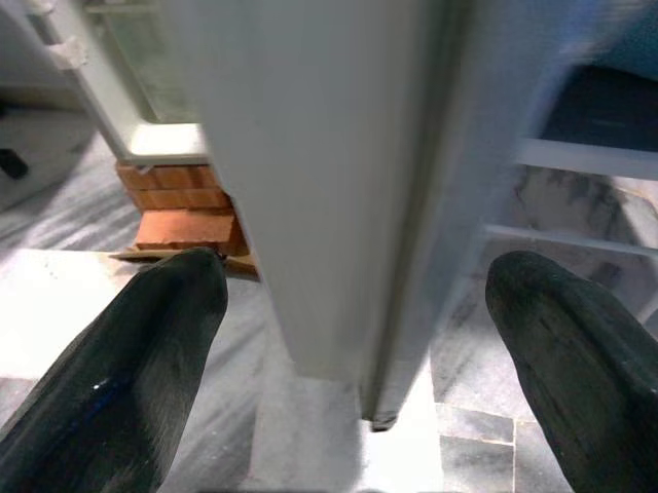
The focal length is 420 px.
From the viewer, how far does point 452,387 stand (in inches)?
29.46

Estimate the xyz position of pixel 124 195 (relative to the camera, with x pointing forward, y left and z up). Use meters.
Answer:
(1.027, 0.513, 0.127)

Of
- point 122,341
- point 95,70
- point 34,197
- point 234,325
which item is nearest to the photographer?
point 122,341

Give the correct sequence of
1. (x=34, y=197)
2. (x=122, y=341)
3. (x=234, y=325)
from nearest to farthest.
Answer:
1. (x=122, y=341)
2. (x=234, y=325)
3. (x=34, y=197)

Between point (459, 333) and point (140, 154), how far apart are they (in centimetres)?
69.4

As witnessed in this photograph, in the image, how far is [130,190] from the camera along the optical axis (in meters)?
0.871

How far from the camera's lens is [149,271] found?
7.9 centimetres

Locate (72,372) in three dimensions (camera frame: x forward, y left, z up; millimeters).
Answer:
(59, 37, -18)

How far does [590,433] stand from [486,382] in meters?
0.758

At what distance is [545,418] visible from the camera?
0.077 m

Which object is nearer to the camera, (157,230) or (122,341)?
(122,341)

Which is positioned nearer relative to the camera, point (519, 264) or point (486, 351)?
point (519, 264)

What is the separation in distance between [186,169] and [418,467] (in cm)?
68.6

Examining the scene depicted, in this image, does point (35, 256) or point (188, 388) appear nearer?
point (188, 388)

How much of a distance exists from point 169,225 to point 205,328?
2.846 feet

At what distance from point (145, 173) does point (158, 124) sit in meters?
0.098

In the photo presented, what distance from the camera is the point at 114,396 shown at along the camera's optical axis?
0.058 metres

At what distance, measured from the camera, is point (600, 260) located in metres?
0.878

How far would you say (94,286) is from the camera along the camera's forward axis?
0.891 meters

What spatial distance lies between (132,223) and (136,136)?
0.891 ft

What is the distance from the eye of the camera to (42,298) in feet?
2.888

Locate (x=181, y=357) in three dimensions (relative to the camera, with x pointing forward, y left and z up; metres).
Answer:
(0.075, 0.027, -0.020)

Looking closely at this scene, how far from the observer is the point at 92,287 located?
0.890m
